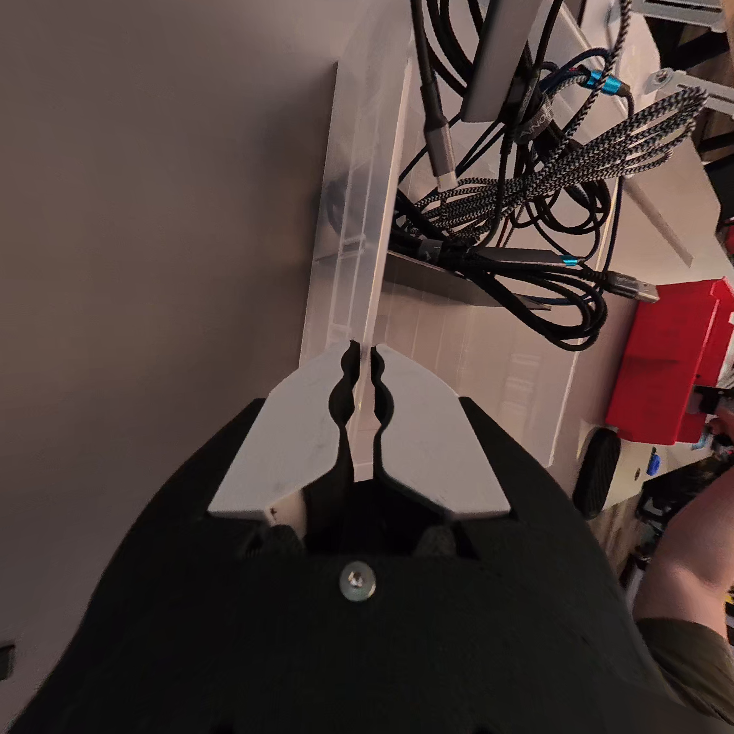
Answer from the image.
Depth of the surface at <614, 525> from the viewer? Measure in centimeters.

About 317.8 cm.

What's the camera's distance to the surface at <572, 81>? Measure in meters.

About 0.183 m.

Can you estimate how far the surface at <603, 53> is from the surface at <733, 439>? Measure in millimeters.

About 752 mm.

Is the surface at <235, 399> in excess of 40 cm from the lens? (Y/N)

N.

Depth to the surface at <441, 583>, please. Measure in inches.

About 2.0 in.

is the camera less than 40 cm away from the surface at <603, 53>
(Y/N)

Y.

